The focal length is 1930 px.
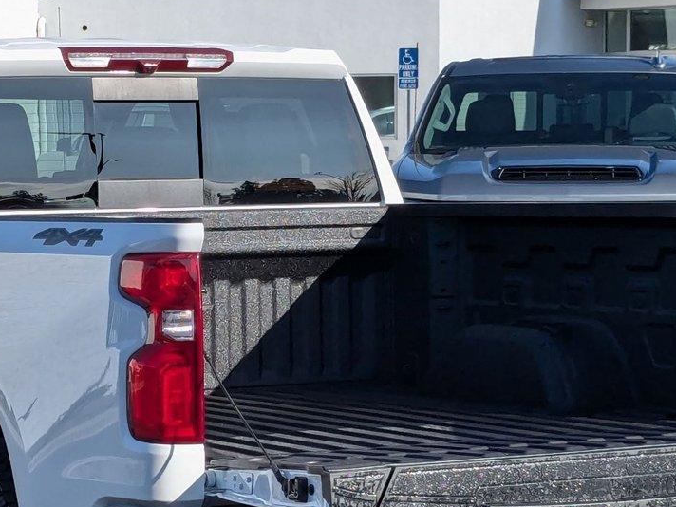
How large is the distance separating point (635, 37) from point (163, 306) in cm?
3897

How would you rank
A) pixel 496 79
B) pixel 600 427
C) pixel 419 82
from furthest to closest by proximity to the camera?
pixel 419 82, pixel 496 79, pixel 600 427

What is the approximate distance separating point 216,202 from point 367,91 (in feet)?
115

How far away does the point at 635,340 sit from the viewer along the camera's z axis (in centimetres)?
576

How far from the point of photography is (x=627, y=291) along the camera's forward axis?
5.79m

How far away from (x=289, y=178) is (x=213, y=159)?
0.29 metres

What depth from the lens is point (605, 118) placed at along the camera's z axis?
12962 millimetres

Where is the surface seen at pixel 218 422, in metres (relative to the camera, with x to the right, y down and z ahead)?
(-0.34, 0.48, 5.53)

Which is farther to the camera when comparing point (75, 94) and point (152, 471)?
point (75, 94)

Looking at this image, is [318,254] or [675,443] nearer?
[675,443]

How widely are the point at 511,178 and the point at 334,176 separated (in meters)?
5.31

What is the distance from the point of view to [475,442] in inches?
201

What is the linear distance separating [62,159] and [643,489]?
2.47 metres

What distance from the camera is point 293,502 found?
14.4 feet

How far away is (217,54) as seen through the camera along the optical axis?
6.55 metres

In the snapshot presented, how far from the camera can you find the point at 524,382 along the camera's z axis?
603 cm

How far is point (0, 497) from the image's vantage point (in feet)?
16.4

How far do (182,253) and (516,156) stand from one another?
7.78 meters

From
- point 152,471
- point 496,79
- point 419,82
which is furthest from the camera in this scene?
point 419,82

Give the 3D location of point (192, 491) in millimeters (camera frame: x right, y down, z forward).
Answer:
(-348, 569, 4597)

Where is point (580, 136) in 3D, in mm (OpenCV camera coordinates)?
(1592, -770, 12817)

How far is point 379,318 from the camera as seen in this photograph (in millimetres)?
6433

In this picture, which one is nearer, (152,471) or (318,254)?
(152,471)
